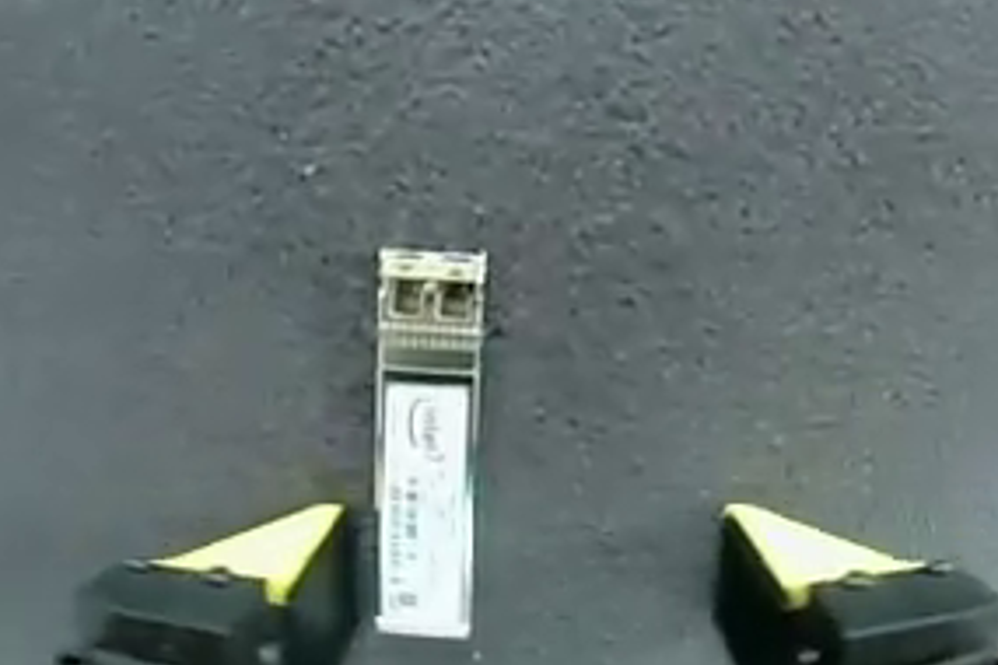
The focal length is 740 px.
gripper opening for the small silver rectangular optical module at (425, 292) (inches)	0.5
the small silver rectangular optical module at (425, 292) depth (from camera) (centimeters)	9.5
